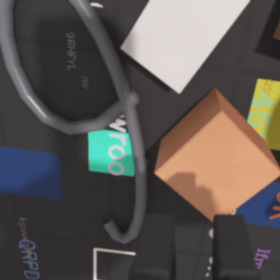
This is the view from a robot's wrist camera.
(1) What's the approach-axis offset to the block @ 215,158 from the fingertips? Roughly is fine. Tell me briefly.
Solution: The block @ 215,158 lies ahead of the gripper tips, along the gripper axis, by 2 inches.
